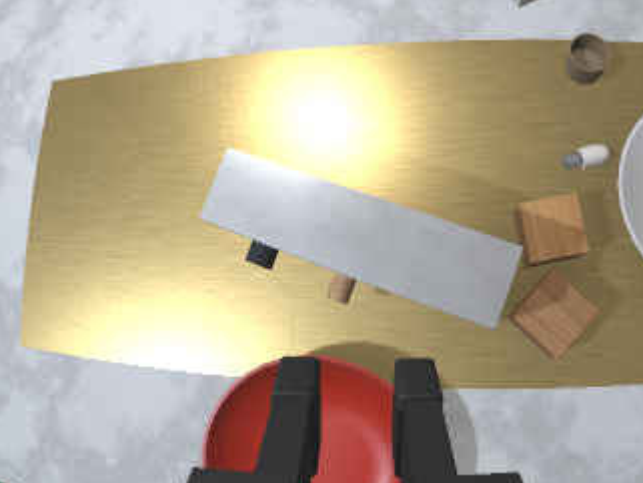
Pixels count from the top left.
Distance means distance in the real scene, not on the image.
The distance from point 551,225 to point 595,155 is 7.5 centimeters.
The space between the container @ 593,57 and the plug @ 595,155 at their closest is 5.3 centimeters.
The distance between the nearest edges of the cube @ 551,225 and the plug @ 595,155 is 2.6 centimeters.
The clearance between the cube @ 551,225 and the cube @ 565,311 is 0.7 centimeters.
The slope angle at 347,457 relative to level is 0°.
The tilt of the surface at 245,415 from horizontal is 41°.
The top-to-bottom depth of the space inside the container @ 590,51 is 2.2 centimeters.
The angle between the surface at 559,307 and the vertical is 90°.
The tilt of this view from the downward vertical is 16°.
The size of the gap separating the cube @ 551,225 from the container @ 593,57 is 9.9 centimeters.
